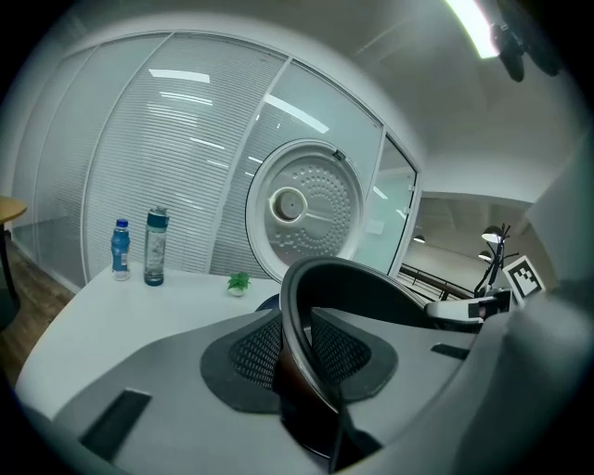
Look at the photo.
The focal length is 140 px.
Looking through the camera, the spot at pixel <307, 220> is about 239 millimeters away.
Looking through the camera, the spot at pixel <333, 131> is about 920 millimeters away.
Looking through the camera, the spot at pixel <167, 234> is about 673 millimeters away.
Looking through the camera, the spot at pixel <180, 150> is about 598 millimeters away.
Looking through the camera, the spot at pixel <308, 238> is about 248 millimeters away.
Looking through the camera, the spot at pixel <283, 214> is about 206 millimeters away.
